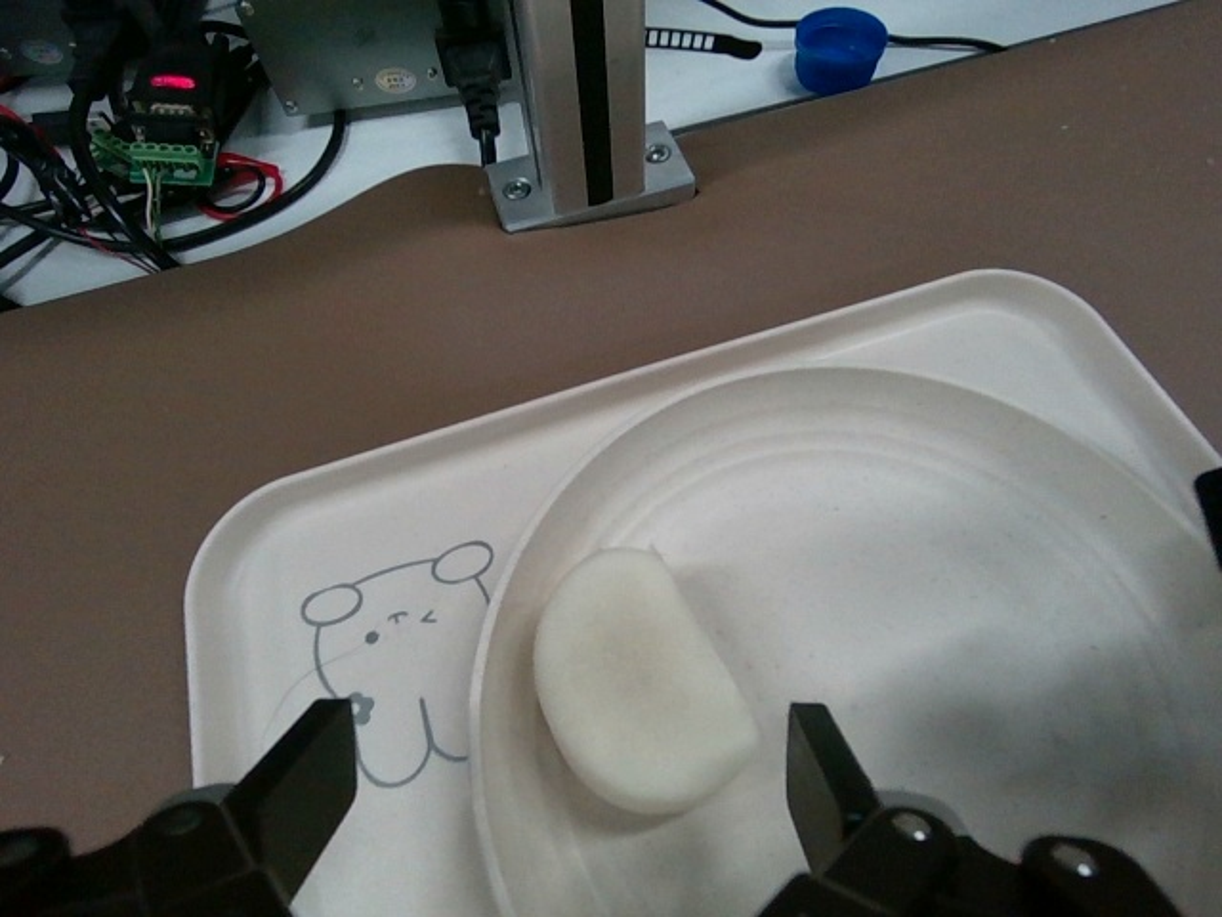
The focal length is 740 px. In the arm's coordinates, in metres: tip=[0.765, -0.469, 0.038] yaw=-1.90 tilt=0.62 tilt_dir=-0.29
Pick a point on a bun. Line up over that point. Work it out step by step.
Bun: pixel (638, 681)
Spot straight below the gripper: (570, 746)
Offset right in the picture ~ 0.015 m
Offset up in the picture ~ 0.014 m
Picture right, in the arm's axes = (cos(yaw), sin(yaw)) = (cos(-1.90), sin(-1.90)) = (-0.323, -0.946)
Picture up, in the arm's axes = (-sin(yaw), cos(yaw)) = (0.946, -0.323)
Move = offset right * picture right + offset up * picture up = 0.015 * (-0.323, -0.946) + 0.014 * (0.946, -0.323) = (0.008, -0.019) m
New position = tip + move = (0.765, -0.469) + (0.008, -0.019) = (0.773, -0.488) m
Distance to move = sqrt(0.008**2 + (-0.019)**2) = 0.021 m
Lined up to begin with (within 0.02 m)? 0.021 >= 0.02, so no
